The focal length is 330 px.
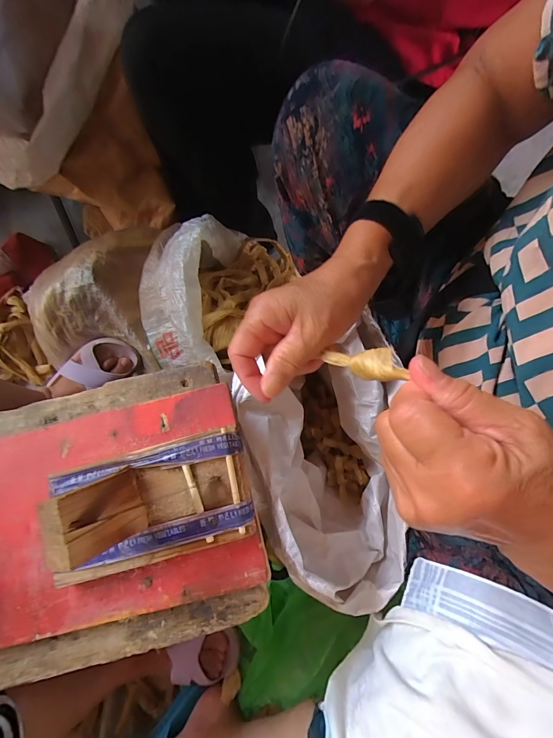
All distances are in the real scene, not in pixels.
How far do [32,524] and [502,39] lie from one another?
533mm

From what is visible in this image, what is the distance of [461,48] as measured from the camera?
397mm

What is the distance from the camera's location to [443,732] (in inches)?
10.07

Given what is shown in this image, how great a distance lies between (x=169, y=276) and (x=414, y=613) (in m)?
0.513

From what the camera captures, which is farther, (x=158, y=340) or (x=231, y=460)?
(x=158, y=340)

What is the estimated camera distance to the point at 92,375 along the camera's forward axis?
612mm

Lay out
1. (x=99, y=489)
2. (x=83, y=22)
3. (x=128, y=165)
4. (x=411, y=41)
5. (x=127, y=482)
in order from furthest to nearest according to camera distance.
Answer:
(x=128, y=165), (x=83, y=22), (x=411, y=41), (x=127, y=482), (x=99, y=489)

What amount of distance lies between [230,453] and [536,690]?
1.003ft

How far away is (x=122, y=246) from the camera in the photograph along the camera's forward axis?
58.1 centimetres

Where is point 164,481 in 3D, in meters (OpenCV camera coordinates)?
(-0.091, 0.092, 0.269)

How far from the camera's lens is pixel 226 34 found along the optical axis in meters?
0.400

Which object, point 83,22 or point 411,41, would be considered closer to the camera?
point 411,41

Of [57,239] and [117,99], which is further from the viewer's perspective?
[57,239]

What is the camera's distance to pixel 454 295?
32.6cm

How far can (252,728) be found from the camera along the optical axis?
0.450m

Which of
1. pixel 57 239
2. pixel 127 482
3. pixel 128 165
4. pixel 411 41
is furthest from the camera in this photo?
pixel 57 239

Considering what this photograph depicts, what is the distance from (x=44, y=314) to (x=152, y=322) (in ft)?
0.664

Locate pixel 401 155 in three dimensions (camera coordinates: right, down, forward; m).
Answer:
(0.102, -0.175, 0.271)

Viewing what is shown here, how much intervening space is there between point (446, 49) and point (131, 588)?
25.76 inches

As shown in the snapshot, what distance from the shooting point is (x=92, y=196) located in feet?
1.829

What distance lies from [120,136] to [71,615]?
2.141 ft

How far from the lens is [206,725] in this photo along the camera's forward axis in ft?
1.608

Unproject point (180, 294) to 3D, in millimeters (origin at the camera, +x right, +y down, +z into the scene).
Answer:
(-141, -109, 484)
